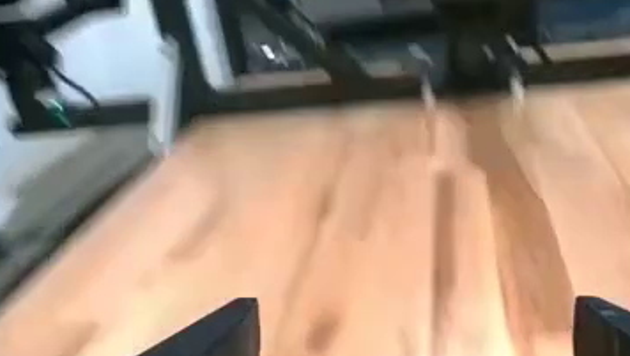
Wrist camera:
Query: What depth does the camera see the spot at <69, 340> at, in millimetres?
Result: 381 millimetres from the camera.
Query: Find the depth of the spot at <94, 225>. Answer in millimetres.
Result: Close to 539 millimetres.
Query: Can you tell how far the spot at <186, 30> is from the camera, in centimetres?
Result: Looks like 75 centimetres.
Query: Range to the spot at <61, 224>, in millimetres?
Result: Somewhere near 556 millimetres.
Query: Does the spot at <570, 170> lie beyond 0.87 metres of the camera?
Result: no
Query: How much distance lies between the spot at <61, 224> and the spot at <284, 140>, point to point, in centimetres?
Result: I'd say 24 centimetres.
